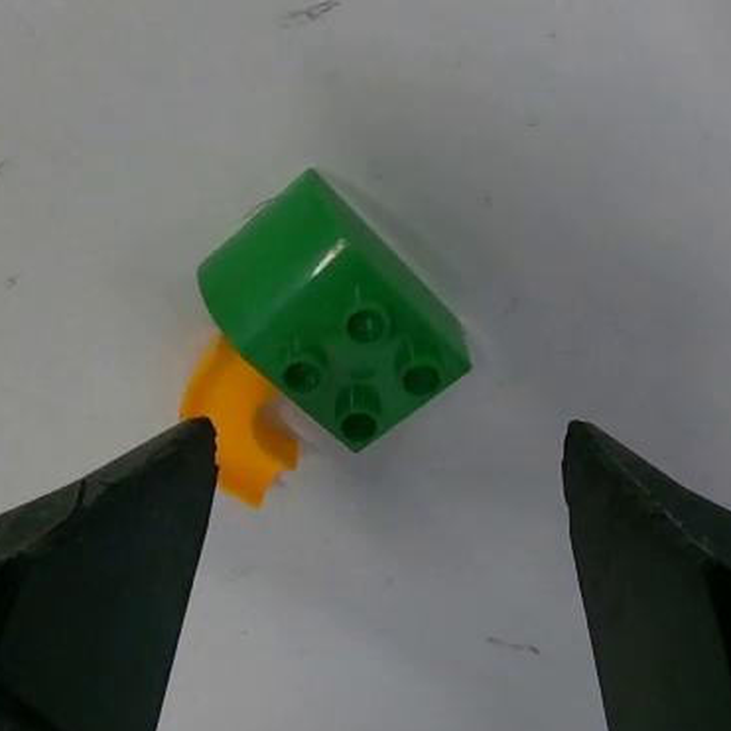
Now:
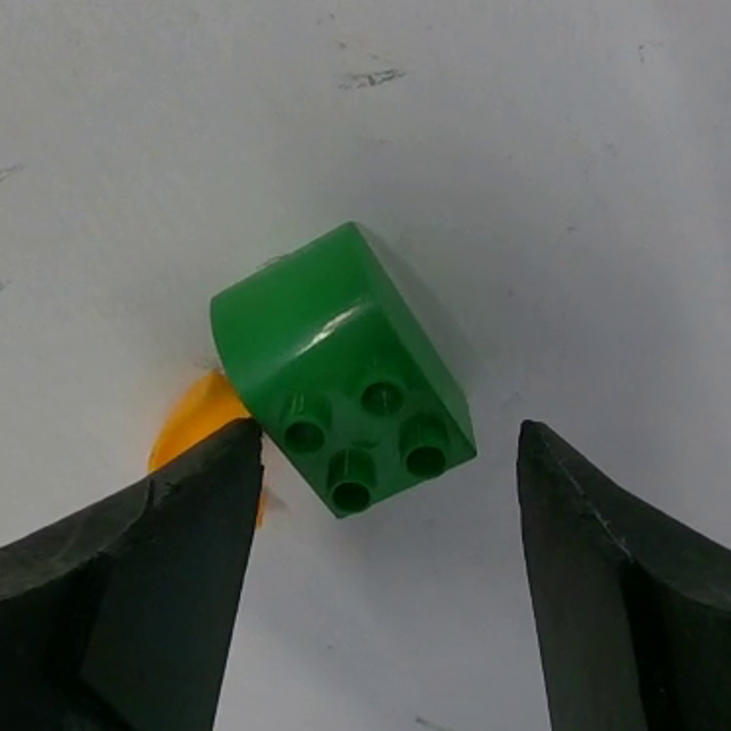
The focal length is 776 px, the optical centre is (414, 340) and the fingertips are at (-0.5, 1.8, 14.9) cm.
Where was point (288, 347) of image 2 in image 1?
[274, 298]
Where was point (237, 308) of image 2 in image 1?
[221, 270]
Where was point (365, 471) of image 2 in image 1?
[371, 402]
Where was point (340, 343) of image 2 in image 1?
[322, 285]
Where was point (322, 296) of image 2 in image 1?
[297, 246]
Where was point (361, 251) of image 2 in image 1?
[327, 197]
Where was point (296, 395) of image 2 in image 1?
[289, 339]
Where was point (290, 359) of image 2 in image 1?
[278, 308]
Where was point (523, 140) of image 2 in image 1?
[467, 47]
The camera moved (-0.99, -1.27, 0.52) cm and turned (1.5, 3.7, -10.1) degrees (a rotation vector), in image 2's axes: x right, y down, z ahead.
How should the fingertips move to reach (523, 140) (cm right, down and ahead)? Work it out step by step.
Same point in image 1: (467, 47)
Lens distortion: small
Corrected for the turn = (467, 47) rotated by (-1.5, -3.7, 10.1) degrees = (465, 80)
Parallax in y = 80 − 140 = -60 px
Pixels from centre = 80 − 340 = -260 px
Depth = (focal length × move down − pixels from centre × move ahead) ÷ parallax = (776 × (-1.27) − (-260) × 0.52) ÷ (-60) = (-985.52 − (-135.2)) ÷ (-60) = -850.32 ÷ (-60) = 14.2 cm
Right of the camera = (x − centre x) × depth ÷ focal length = (523 − 414) × 14.2 ÷ 776 = 2.0 cm
Down from the camera = (y − centre y) × depth ÷ focal length = (140 − 340) × 14.2 ÷ 776 = -3.7 cm
Offset = (right, down, depth) − fingertips = (2.0, -3.7, 14.2) − (-0.5, 1.8, 14.9) = (2.5, -5.5, -0.7) cm
Between the fingers? no
